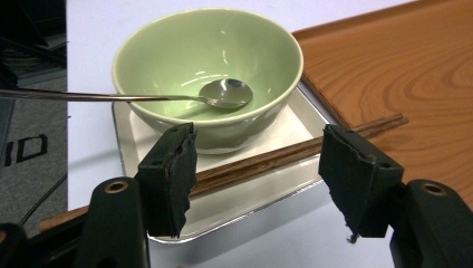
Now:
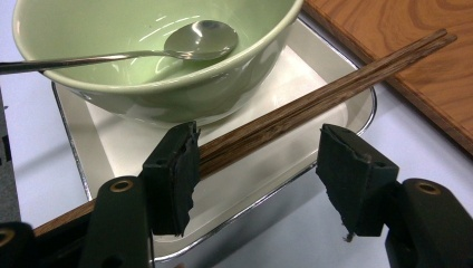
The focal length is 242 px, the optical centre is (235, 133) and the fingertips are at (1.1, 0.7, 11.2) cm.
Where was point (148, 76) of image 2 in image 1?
[181, 112]
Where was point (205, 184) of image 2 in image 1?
[209, 199]
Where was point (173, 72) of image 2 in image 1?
[200, 111]
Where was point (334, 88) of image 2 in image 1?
[315, 143]
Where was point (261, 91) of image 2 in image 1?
[264, 136]
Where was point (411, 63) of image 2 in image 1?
[373, 133]
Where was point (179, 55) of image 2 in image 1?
[207, 101]
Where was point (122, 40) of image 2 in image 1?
[170, 83]
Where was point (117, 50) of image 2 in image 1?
[164, 90]
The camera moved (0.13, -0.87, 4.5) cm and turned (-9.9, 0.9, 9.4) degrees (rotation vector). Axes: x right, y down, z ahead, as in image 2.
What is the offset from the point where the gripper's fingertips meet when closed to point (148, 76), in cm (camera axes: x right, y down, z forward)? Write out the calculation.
In image 1: (181, 112)
Lens distortion: small
With the camera's turn undone = (181, 112) rotated by (9.9, -0.9, -9.4) degrees = (169, 79)
Shift in x = 169 − 148 = 21 px
Pixels from centre = 169 − 235 = -66 px
Depth = (focal length × move right − pixels from centre × move ahead) / shift = (242 × 0.13 − (-66) × 4.5) / 21 = (31.46 − (-297)) / 21 = 328.46 / 21 = 15.6 cm
Right of the camera = (x − centre x) × depth / focal length = (148 − 235) × 15.6 / 242 = -5.6 cm
Down from the camera = (y − centre y) × depth / focal length = (76 − 133) × 15.6 / 242 = -3.7 cm
Offset = (right, down, depth) − fingertips = (-5.6, -3.7, 15.6) − (1.1, 0.7, 11.2) = (-6.7, -4.4, 4.4) cm
Would closing now pinch that exact spot? no
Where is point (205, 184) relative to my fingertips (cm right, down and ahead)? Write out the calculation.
In image 1: (209, 199)
Lens distortion: small
With the camera's turn undone = (209, 199) rotated by (9.9, -0.9, -9.4) degrees = (213, 159)
Shift in y = 159 − 184 = -25 px
Pixels from centre = 159 − 133 = 26 px
Depth = (focal length × move down − pixels from centre × move ahead) / shift = (242 × (-0.87) − 26 × 4.5) / (-25) = (-210.54 − 117) / (-25) = -327.54 / (-25) = 13.1 cm
Right of the camera = (x − centre x) × depth / focal length = (205 − 235) × 13.1 / 242 = -1.6 cm
Down from the camera = (y − centre y) × depth / focal length = (184 − 133) × 13.1 / 242 = 2.8 cm
Offset = (right, down, depth) − fingertips = (-1.6, 2.8, 13.1) − (1.1, 0.7, 11.2) = (-2.7, 2.1, 1.9) cm
Would closing now pinch that exact spot? no
